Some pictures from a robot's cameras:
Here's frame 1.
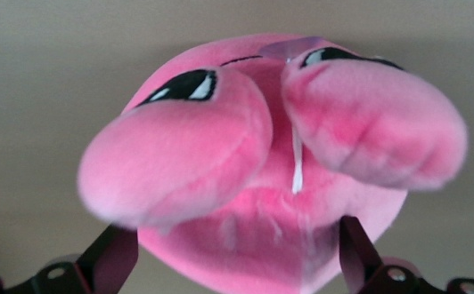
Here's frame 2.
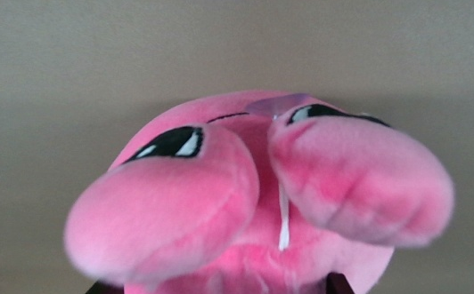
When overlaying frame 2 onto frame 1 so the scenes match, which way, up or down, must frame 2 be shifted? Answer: up
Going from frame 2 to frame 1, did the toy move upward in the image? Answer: yes
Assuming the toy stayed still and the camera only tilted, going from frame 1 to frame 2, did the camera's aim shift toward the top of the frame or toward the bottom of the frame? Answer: toward the top of the frame
